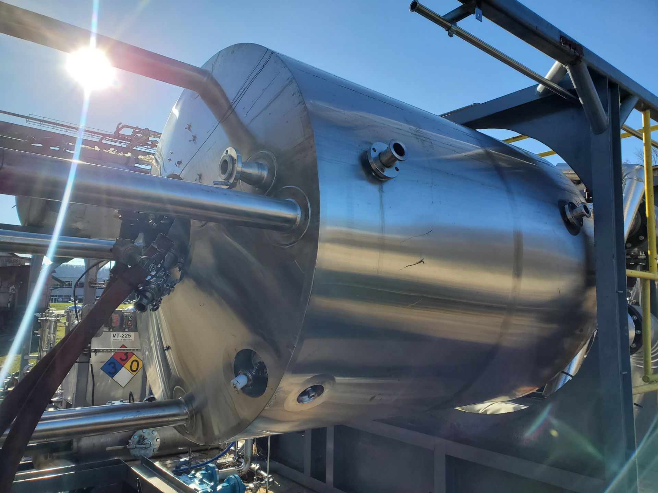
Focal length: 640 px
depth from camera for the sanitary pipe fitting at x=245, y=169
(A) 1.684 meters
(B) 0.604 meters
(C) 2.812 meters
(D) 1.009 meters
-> (C) 2.812 meters
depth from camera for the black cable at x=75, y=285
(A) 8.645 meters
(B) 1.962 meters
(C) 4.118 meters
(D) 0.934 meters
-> (C) 4.118 meters
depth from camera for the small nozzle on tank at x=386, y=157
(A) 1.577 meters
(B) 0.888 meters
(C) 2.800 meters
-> (C) 2.800 meters
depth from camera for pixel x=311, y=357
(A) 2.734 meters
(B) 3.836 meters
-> (A) 2.734 meters
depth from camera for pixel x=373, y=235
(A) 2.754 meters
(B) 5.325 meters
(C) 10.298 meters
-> (A) 2.754 meters
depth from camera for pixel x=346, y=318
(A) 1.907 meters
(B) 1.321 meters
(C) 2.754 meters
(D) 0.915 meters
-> (C) 2.754 meters
